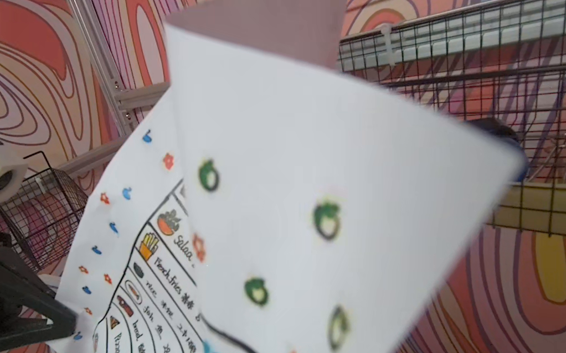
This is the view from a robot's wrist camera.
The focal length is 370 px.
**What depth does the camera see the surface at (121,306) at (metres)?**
0.206

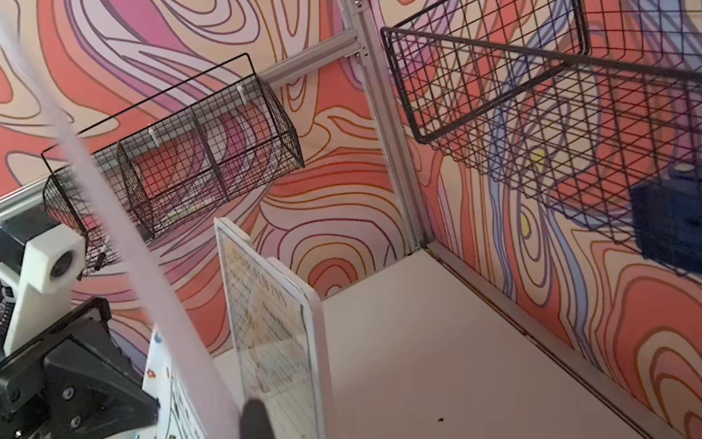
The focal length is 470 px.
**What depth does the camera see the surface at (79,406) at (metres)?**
0.296

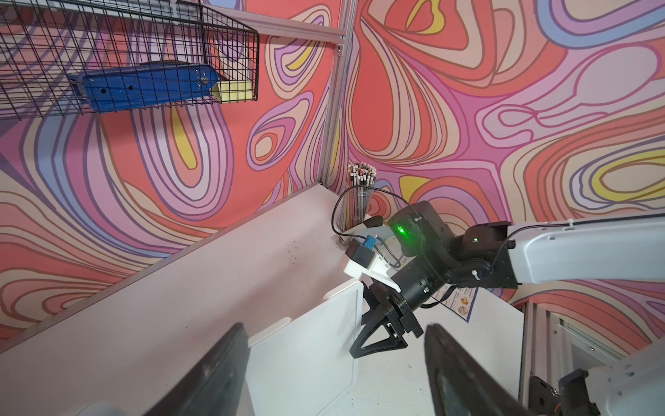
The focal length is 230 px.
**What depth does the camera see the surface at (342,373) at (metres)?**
0.348

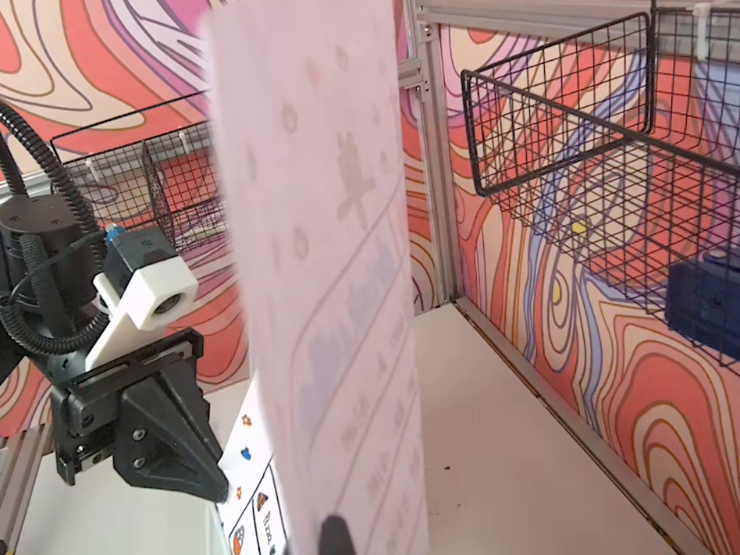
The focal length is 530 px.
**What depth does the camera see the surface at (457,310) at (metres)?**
0.932

